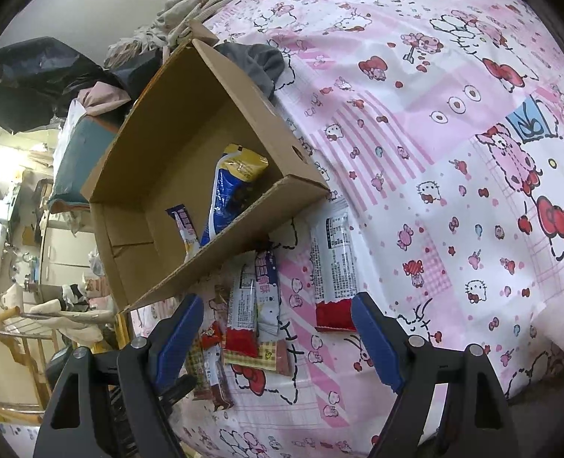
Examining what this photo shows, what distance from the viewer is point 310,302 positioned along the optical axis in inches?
7.58

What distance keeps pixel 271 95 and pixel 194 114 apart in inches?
3.91

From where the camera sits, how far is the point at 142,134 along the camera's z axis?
0.735 ft

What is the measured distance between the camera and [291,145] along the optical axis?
0.167m

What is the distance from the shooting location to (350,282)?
16.1cm

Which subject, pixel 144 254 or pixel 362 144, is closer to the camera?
pixel 362 144

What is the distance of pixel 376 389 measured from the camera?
13.6 centimetres

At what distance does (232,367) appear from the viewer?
0.225m

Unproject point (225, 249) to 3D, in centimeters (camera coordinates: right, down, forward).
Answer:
(-4.8, 1.8, 19.1)

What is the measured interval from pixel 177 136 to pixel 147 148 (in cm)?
4.4

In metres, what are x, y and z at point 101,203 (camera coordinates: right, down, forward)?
(-0.281, -0.042, 0.276)

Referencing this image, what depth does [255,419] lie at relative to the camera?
0.617 feet

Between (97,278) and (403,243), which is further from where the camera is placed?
(97,278)

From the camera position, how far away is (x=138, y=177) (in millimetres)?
287

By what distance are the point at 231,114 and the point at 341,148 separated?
0.144m

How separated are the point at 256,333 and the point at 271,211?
0.122 m

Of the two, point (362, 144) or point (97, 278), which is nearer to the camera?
point (362, 144)

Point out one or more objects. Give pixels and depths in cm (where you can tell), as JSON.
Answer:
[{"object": "box", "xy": [227, 255]}, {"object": "yellow checked packet", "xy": [263, 356], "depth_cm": 19.4}, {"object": "pink cartoon-print sheet", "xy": [453, 173], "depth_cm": 13.0}]
